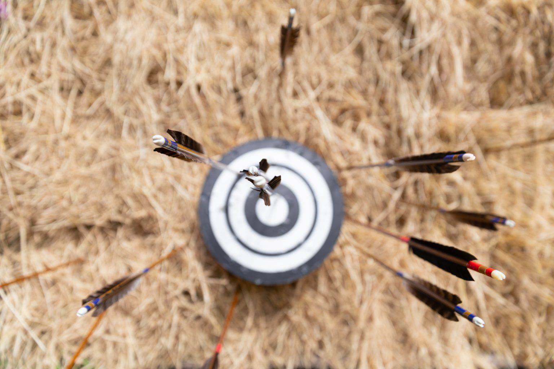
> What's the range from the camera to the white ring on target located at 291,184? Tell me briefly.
The camera is 27.8 inches from the white ring on target located at 291,184.
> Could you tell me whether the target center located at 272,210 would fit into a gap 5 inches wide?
yes
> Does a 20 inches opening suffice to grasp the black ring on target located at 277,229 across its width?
yes
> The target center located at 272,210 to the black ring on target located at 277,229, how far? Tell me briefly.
Looks like 1.4 inches.
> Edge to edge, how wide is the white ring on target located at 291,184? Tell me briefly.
Probably around 8.7 inches.
